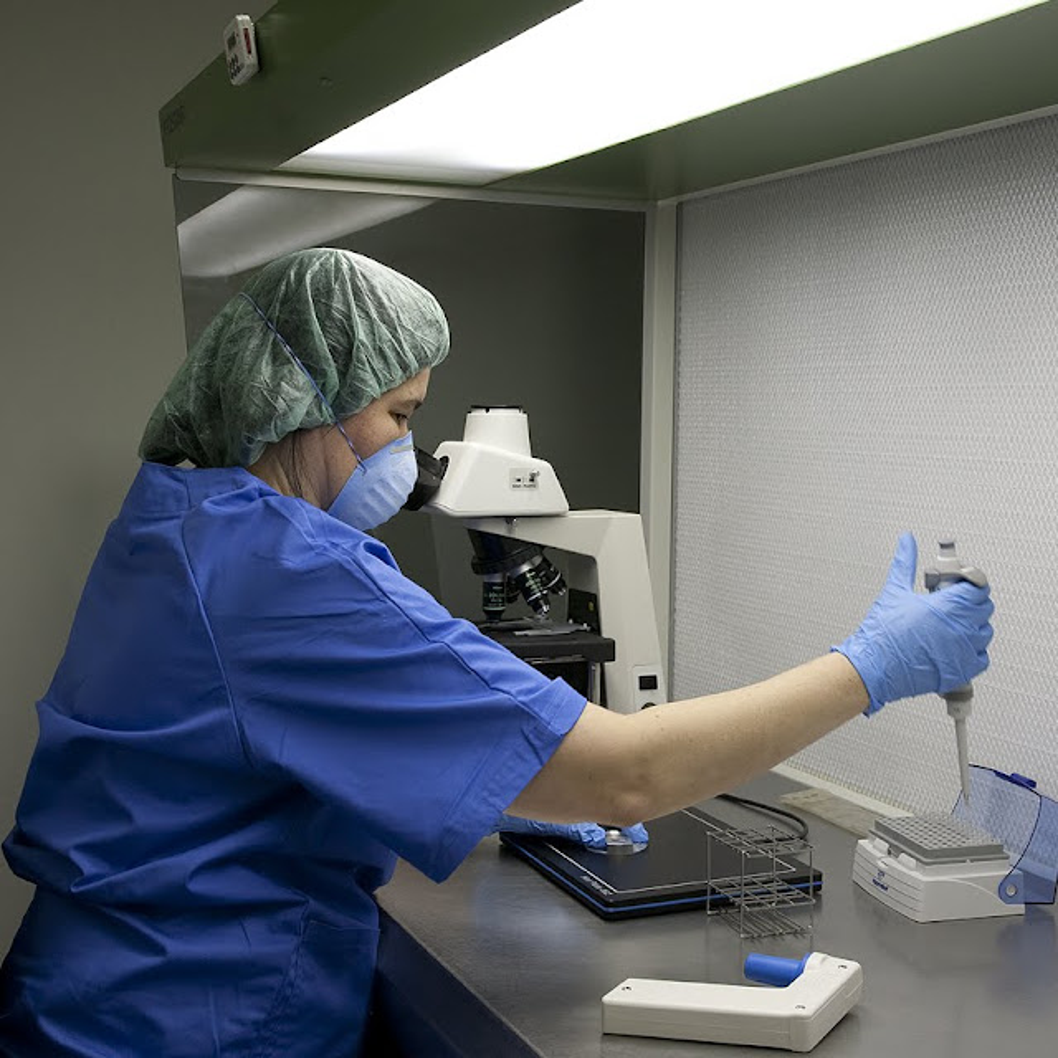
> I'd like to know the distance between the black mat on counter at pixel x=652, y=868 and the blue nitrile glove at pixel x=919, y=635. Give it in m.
approx. 0.37 meters
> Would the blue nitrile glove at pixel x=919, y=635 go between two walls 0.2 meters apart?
yes
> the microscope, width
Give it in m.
approx. 0.21 meters
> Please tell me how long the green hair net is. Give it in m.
approx. 0.29 meters
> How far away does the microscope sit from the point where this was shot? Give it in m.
approx. 2.29 meters
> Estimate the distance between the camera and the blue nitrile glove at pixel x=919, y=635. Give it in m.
approx. 1.75 meters
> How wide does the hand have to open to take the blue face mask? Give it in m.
approx. 0.10 meters
